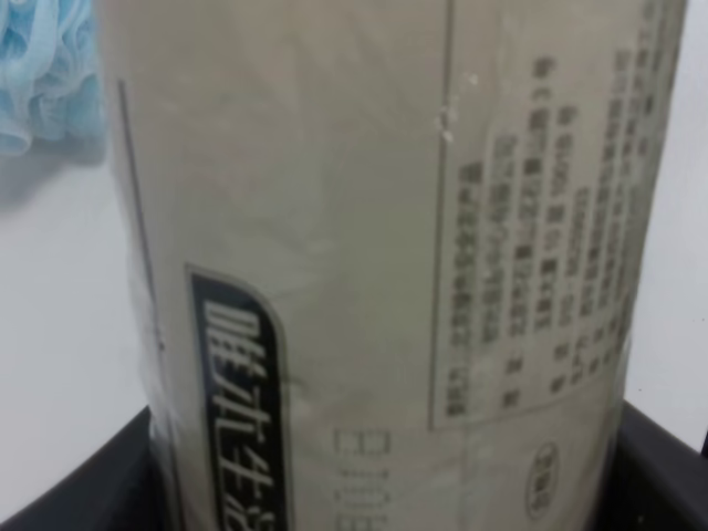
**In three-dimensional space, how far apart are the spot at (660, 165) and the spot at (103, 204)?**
Just about 29.4 centimetres.

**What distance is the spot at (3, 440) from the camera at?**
Its depth is about 34.6 centimetres.

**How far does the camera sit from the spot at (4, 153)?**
Depth: 34.2 centimetres.

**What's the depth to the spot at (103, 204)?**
The spot at (103, 204) sits about 37.0 centimetres away.

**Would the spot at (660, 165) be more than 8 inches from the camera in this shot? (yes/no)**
Yes

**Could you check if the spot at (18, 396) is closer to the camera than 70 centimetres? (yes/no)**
Yes

